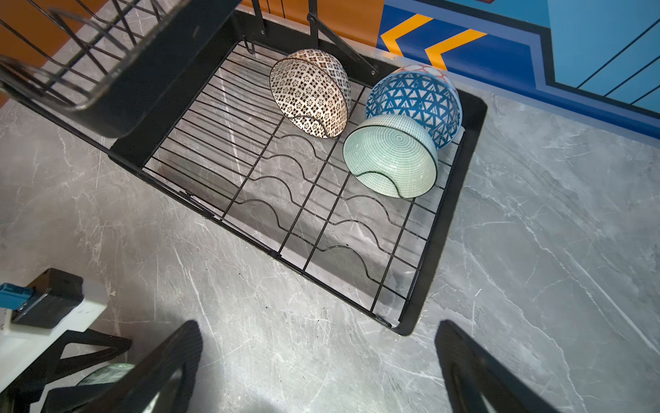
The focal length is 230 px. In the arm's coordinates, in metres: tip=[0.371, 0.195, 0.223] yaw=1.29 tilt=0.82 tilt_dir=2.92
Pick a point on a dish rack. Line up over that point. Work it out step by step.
Dish rack: pixel (207, 139)
Going straight down, the gripper lands at: (329, 304)
Gap right in the picture: about -0.192 m
Gap up in the picture: about 0.229 m
Picture right, in the arm's axes = (cos(yaw), sin(yaw)) = (cos(1.29), sin(1.29)) = (0.277, 0.961)
Picture up, in the arm's axes = (-sin(yaw), cos(yaw)) = (-0.961, 0.277)
Move = gap right * picture right + gap up * picture up = -0.192 * (0.277, 0.961) + 0.229 * (-0.961, 0.277) = (-0.273, -0.121) m
Target = tip + move = (0.371, 0.195) + (-0.273, -0.121) = (0.098, 0.074) m
Distance to move = sqrt((-0.273)^2 + (-0.121)^2) = 0.299 m
Lined up before the move (within 0.02 m)? 0.299 >= 0.02, so no
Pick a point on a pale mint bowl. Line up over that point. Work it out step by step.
Pale mint bowl: pixel (390, 154)
Going straight down, the gripper lands at: (329, 304)
Gap right in the picture: about 0.082 m
Gap up in the picture: about 0.168 m
Picture right, in the arm's axes = (cos(yaw), sin(yaw)) = (cos(1.29), sin(1.29)) = (0.277, 0.961)
Picture up, in the arm's axes = (-sin(yaw), cos(yaw)) = (-0.961, 0.277)
Move = gap right * picture right + gap up * picture up = 0.082 * (0.277, 0.961) + 0.168 * (-0.961, 0.277) = (-0.139, 0.125) m
Target = tip + move = (0.371, 0.195) + (-0.139, 0.125) = (0.232, 0.320) m
Distance to move = sqrt((-0.139)^2 + 0.125^2) = 0.187 m
Lined up before the move (within 0.02 m)? 0.187 >= 0.02, so no
